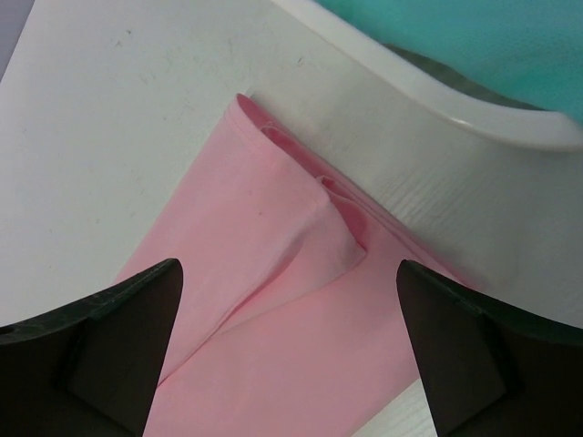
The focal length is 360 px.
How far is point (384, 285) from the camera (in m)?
0.21
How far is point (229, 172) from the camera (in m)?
0.27
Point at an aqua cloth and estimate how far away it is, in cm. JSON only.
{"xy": [519, 47], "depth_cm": 11.5}
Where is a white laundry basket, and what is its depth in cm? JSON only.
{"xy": [535, 129], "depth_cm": 10.7}
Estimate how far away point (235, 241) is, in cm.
26.5
